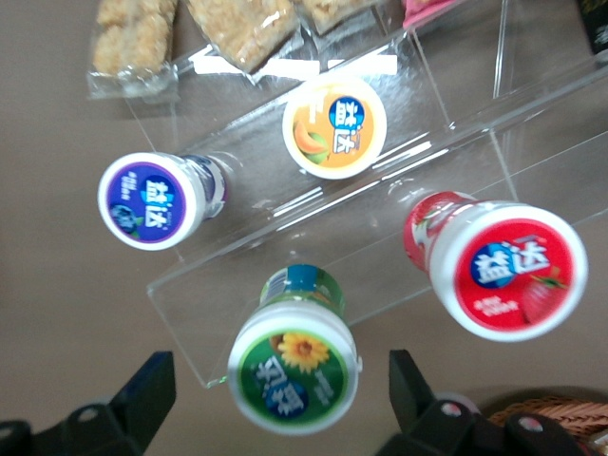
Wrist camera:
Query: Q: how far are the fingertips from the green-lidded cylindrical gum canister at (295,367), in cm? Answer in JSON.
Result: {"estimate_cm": 0.9}
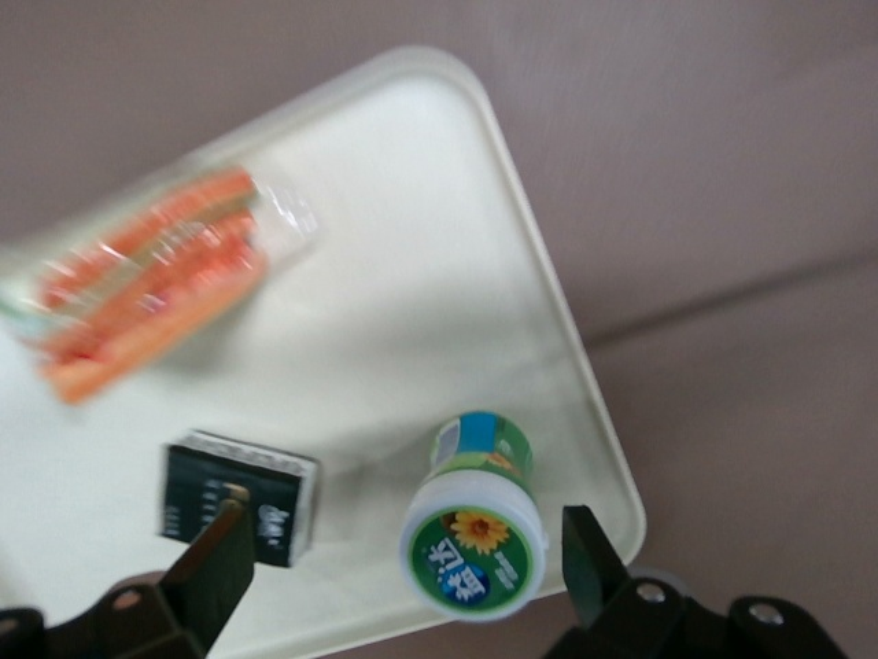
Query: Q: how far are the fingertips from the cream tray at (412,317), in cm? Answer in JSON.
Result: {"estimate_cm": 11.9}
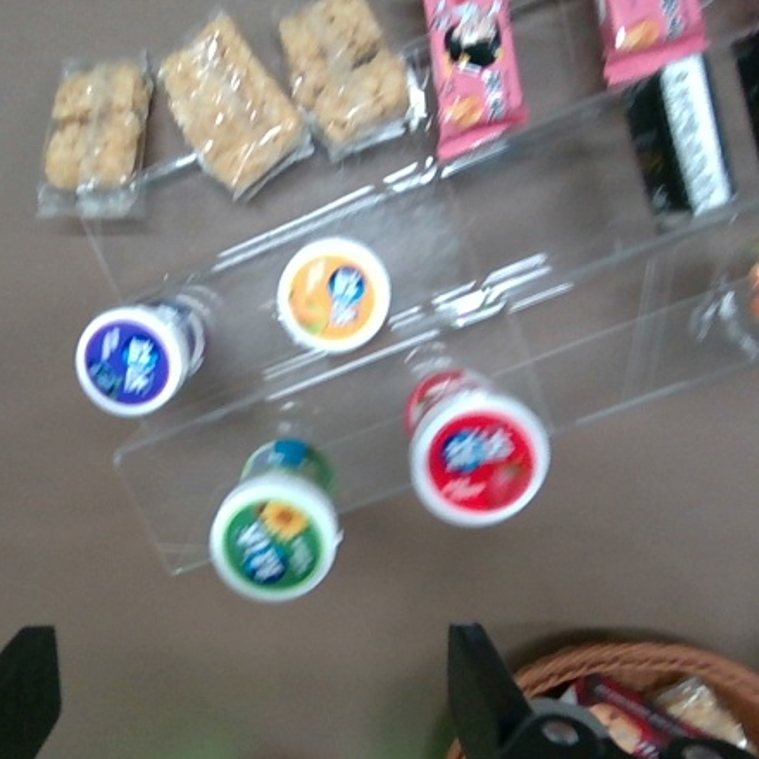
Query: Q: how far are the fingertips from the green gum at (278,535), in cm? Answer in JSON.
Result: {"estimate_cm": 13.5}
